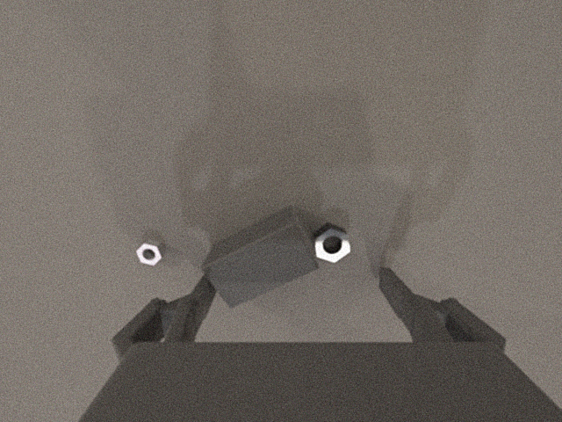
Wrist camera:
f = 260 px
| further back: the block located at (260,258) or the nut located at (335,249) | the nut |
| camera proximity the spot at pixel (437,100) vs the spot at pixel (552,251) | the spot at pixel (437,100) |
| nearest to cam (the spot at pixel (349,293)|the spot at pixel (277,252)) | the spot at pixel (277,252) |
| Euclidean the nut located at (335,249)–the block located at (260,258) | 52 millimeters |
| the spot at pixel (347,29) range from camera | 127 millimeters |
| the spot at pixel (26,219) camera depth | 158 millimeters |
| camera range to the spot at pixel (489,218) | 160 millimeters |
